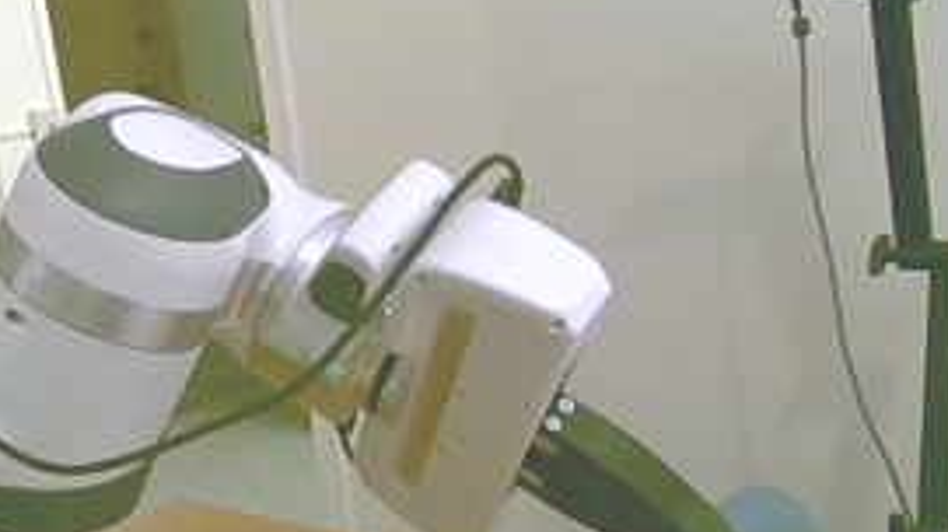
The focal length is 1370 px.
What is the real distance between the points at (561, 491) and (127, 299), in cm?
20.9
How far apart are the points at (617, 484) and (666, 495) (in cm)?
2.2
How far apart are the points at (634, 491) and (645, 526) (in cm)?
2.1
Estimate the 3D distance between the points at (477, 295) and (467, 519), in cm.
15.3
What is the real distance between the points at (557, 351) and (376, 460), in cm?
15.0
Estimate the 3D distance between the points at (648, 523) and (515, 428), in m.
0.069
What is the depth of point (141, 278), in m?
0.510
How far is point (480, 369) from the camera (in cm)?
55.8
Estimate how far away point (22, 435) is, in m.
0.531
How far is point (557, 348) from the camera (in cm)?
52.6
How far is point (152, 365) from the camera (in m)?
0.533
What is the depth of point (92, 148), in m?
0.512
